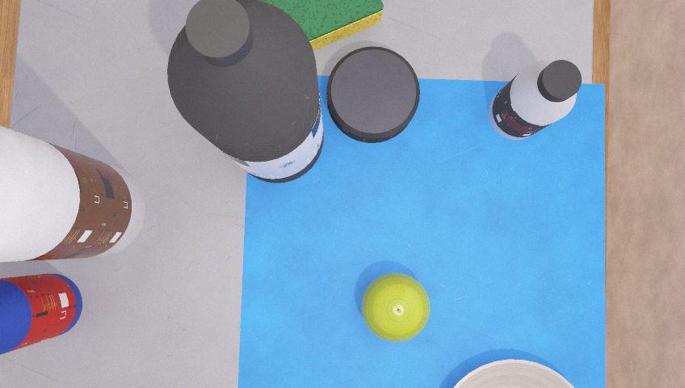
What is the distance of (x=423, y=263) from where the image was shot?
1.979 feet

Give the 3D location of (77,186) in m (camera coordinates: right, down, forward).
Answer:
(-0.185, -0.005, 0.448)

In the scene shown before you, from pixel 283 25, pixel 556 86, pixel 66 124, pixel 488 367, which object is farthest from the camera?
pixel 66 124

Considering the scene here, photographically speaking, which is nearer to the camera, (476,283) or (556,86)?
(556,86)

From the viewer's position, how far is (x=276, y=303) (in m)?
0.599

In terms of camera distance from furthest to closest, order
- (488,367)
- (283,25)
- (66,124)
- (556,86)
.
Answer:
(66,124) → (488,367) → (556,86) → (283,25)

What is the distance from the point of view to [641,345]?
118.6cm

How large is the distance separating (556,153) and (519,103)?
0.113m

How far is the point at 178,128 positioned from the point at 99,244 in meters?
0.141

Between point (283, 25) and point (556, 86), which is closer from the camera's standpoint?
point (283, 25)

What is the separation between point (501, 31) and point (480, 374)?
1.060 ft

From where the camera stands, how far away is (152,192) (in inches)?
23.87

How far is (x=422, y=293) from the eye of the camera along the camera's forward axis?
559mm

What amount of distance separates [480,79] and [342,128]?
0.145 m

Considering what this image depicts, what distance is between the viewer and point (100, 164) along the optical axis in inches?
21.04

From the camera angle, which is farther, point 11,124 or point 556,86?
point 11,124

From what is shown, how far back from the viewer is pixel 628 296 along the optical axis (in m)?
1.251

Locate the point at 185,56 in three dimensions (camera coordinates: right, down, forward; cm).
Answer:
(-8.4, -7.4, 34.4)

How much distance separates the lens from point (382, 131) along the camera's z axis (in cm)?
57.7

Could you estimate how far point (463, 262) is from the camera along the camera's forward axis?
1.981ft

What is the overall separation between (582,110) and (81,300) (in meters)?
0.505

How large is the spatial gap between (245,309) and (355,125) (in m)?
0.198

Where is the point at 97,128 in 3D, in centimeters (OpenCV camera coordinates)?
(-23.3, -6.3, 61.0)
